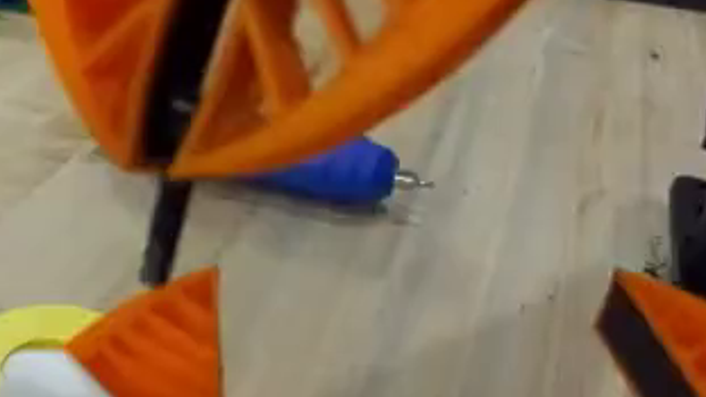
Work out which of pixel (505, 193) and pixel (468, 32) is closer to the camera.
pixel (468, 32)
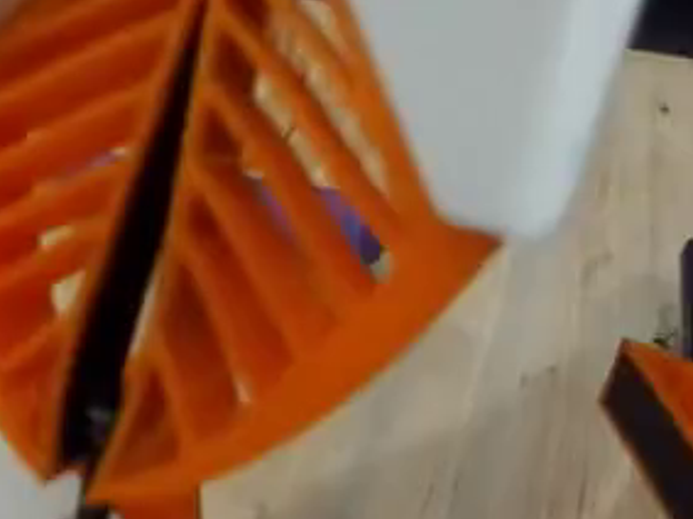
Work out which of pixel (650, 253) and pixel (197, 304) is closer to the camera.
pixel (197, 304)
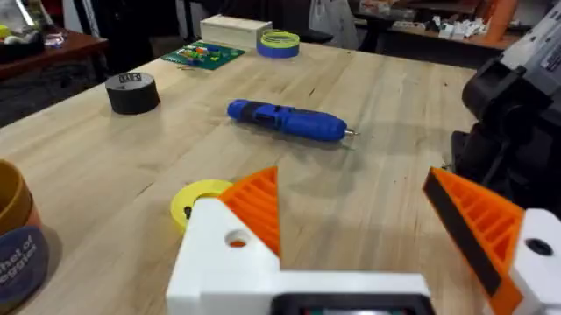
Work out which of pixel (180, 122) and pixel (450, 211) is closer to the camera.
pixel (450, 211)
